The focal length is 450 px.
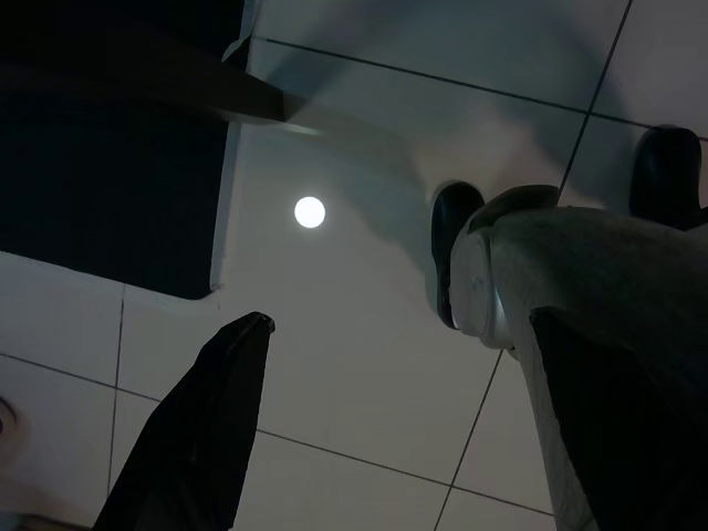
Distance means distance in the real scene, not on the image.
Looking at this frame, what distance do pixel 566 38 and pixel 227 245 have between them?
1.657ft

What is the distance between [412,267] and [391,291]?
46 mm

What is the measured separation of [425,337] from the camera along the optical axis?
2.115 ft

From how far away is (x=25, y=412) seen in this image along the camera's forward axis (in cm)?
80.7

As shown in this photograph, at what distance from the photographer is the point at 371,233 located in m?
0.62

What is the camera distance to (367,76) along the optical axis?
565mm

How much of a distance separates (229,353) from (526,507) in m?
0.78

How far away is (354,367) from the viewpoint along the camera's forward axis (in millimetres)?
671

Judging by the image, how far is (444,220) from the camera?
1.798 ft

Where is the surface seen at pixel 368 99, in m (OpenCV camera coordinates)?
(0.013, -0.205, 0.571)

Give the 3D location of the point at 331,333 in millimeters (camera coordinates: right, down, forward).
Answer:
(-40, 107, 660)

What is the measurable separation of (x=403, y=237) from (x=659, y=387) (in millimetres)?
540

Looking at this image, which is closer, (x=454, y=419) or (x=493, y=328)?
(x=493, y=328)

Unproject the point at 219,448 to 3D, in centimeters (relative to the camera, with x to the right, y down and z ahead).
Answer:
(-2.3, 3.1, 7.4)

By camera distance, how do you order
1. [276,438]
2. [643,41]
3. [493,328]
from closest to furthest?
[493,328], [643,41], [276,438]

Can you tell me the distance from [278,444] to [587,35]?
715mm

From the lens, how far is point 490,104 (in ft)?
1.83

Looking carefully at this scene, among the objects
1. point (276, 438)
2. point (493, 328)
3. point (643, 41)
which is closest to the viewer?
point (493, 328)

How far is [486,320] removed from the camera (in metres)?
0.28

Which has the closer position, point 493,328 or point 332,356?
point 493,328

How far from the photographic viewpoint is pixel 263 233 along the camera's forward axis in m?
0.63

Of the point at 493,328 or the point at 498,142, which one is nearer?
the point at 493,328

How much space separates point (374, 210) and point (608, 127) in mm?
305
